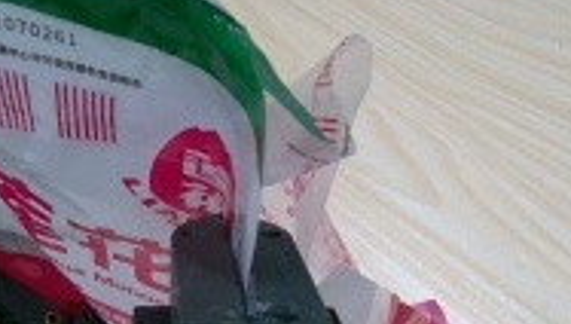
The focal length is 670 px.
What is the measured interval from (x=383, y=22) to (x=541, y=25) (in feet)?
0.259

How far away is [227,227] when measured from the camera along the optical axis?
0.367 feet

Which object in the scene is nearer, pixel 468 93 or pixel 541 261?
pixel 541 261

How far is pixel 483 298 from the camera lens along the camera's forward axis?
0.833 ft

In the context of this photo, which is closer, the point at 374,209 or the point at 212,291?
the point at 212,291

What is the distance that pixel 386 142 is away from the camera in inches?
12.57

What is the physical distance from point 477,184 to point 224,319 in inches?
9.20

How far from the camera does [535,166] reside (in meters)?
0.302

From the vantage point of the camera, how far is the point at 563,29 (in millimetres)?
376

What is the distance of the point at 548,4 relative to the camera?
395mm

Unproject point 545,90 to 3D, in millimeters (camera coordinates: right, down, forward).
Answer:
(118, -32, 340)

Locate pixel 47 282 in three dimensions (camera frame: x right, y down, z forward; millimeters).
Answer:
(-74, 37, 195)

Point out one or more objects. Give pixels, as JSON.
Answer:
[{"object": "bag", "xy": [56, 93]}]

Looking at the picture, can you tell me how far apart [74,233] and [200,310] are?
7.7 centimetres

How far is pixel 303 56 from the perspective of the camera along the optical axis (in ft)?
1.230

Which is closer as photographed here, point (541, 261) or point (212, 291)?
point (212, 291)

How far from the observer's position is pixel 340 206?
0.953 feet

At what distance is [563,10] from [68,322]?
311mm
